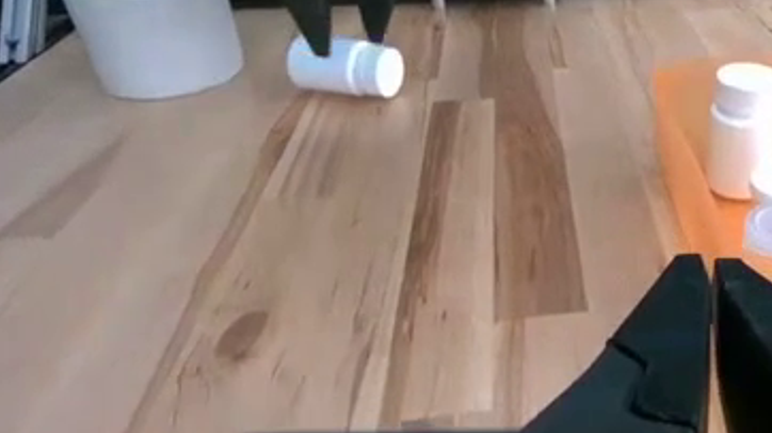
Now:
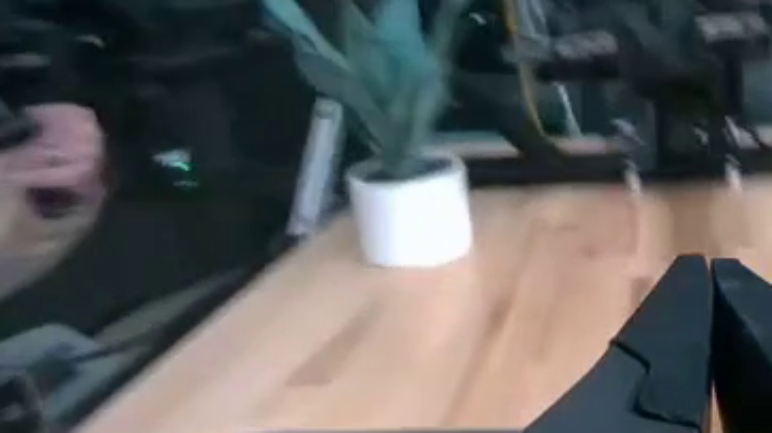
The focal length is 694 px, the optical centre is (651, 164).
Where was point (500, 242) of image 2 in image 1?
[275, 65]
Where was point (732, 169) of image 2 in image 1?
out of view
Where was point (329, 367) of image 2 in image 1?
[55, 218]
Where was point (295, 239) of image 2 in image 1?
[7, 68]
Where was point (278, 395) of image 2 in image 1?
out of view
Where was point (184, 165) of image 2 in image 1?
out of view
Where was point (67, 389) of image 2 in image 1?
out of view
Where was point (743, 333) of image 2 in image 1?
on the gripper
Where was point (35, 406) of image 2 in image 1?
out of view
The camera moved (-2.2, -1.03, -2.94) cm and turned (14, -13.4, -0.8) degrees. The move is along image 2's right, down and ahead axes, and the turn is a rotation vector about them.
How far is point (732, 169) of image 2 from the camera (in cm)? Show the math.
Match in image 1: out of view, so can't triangulate
Depth: about 73.8 cm
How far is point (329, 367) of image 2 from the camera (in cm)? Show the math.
Match in image 1: (55, 218)
Lens distortion: too large to triangulate
Depth: about 44.9 cm
